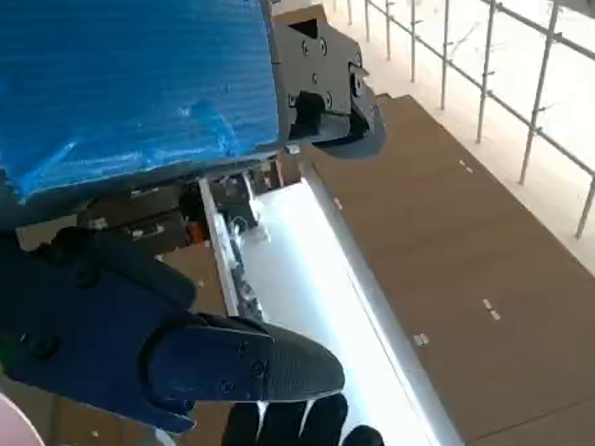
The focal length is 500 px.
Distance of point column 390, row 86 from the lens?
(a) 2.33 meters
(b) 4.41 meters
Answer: b
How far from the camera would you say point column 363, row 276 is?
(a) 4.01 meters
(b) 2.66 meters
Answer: b
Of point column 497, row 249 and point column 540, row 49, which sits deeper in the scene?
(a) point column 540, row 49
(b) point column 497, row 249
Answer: a
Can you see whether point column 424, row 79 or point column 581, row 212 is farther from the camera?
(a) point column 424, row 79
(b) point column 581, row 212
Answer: a
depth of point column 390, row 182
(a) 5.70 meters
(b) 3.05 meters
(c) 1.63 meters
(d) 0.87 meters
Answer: b
